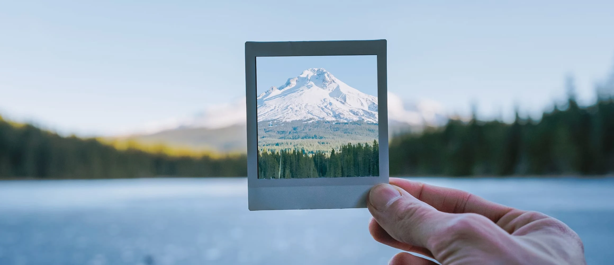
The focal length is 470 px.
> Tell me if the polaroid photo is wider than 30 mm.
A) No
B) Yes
B
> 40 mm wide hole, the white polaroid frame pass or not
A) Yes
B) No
B
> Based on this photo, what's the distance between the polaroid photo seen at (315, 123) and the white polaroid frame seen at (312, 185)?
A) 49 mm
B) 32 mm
B
